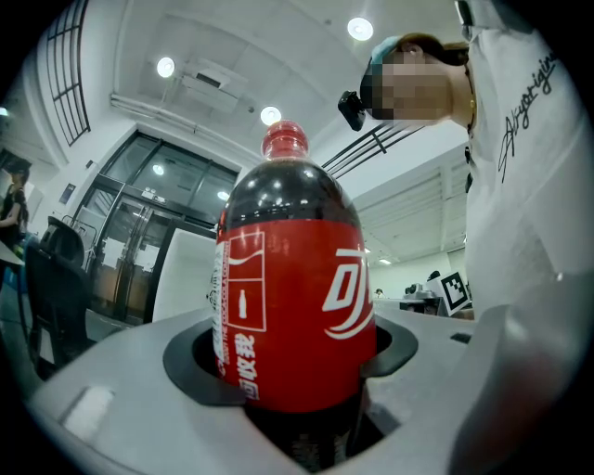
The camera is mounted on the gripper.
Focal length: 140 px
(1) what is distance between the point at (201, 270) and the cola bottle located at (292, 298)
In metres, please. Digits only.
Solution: 0.573
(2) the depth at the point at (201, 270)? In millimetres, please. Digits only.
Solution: 475
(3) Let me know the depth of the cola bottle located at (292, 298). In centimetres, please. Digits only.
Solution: 5.1
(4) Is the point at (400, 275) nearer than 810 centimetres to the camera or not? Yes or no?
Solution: yes
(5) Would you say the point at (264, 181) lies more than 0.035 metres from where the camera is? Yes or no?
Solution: yes
